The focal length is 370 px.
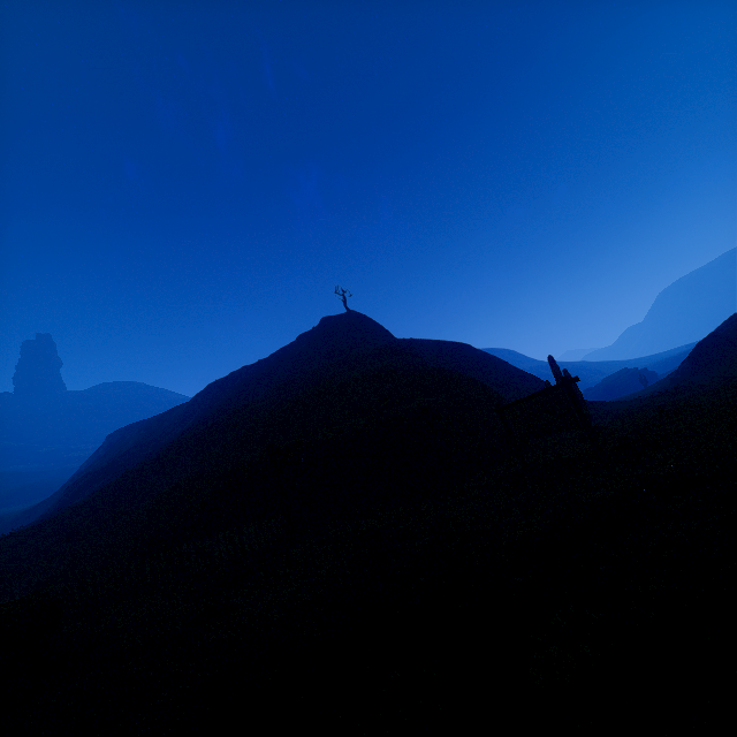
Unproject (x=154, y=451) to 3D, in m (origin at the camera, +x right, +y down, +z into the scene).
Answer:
(-20.65, 8.07, 35.62)

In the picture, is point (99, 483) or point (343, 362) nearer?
point (343, 362)

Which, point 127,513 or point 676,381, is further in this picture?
point 676,381

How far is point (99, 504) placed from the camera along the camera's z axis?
25156 millimetres

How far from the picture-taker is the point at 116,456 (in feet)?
152

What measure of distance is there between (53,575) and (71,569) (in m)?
1.52

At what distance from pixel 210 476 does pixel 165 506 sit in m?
2.28

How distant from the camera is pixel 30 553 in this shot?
67.2ft

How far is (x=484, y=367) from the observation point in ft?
123

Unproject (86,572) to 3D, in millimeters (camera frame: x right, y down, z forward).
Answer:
(-11282, 8190, 14766)

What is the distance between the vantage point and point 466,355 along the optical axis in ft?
126

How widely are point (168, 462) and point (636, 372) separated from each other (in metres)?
88.1

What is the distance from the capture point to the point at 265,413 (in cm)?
2327

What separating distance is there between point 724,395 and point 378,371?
1523 cm

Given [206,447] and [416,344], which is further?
[416,344]

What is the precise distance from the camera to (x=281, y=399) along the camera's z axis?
2922 centimetres

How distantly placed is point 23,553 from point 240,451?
514 inches

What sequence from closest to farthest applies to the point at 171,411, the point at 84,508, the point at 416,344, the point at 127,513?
the point at 127,513 < the point at 84,508 < the point at 416,344 < the point at 171,411

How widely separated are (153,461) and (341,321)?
25.6 metres

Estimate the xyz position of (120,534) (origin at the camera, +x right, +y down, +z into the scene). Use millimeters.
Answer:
(-11164, 7486, 16578)

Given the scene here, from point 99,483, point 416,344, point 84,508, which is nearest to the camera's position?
point 84,508

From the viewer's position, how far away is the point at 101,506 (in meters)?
25.1

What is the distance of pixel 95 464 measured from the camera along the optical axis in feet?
181
